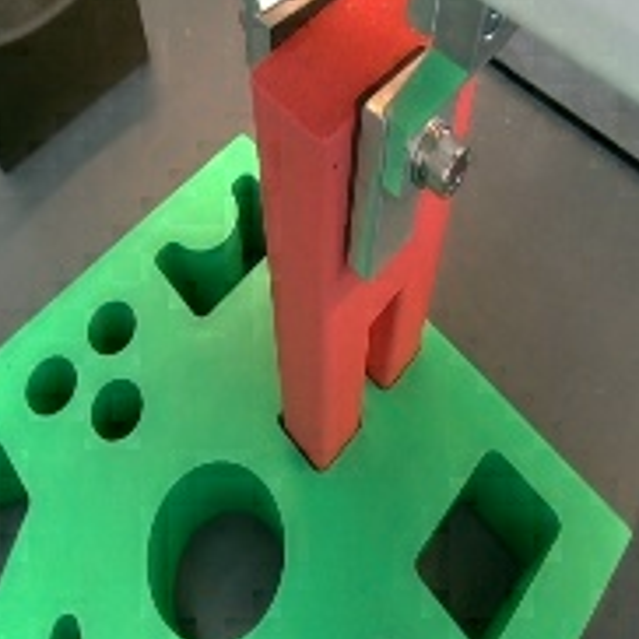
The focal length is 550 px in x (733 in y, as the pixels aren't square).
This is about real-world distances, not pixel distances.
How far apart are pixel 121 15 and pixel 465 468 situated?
1.016ft

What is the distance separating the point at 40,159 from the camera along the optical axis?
354 mm

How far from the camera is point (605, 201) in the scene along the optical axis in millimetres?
348

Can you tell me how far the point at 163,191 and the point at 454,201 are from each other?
0.603 feet

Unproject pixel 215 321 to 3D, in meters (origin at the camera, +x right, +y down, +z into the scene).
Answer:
(-0.047, 0.001, 0.249)

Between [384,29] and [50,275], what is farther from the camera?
[50,275]

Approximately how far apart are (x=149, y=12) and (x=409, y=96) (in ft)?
1.21

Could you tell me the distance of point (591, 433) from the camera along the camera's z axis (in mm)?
285

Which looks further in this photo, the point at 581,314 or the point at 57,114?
the point at 57,114

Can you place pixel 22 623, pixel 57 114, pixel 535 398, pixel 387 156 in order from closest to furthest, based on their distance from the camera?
pixel 387 156
pixel 22 623
pixel 535 398
pixel 57 114

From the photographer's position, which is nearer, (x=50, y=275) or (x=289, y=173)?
(x=289, y=173)

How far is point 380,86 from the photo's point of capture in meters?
0.12

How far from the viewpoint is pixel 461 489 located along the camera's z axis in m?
0.22

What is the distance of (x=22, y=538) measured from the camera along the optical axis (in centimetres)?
20.9

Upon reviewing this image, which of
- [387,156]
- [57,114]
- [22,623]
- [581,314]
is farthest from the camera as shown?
[57,114]

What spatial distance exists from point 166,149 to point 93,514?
0.672ft

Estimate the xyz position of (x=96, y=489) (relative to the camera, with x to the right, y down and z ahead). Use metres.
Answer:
(-0.090, 0.051, 0.218)

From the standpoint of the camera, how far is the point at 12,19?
0.39 metres

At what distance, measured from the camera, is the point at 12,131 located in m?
0.34

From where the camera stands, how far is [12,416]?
0.23 meters

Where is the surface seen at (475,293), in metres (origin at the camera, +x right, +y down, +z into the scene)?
(0.089, -0.011, 0.318)

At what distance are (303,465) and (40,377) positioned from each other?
123 millimetres

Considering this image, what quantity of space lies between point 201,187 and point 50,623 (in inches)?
6.43
